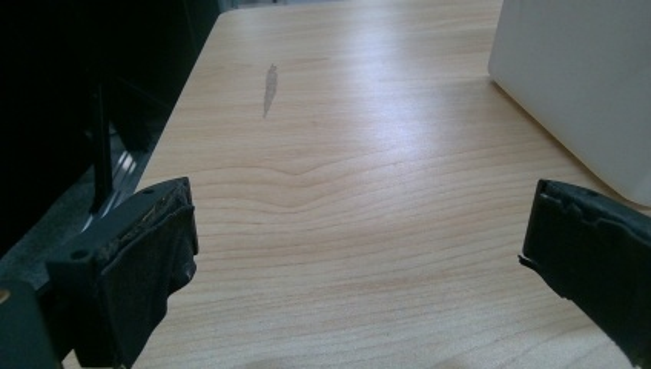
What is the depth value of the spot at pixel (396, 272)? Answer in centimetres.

14.1 cm

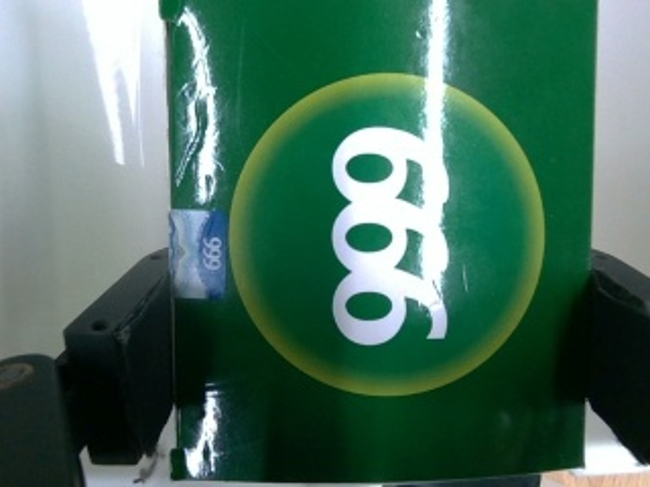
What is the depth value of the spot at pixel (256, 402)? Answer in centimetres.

6.9 cm

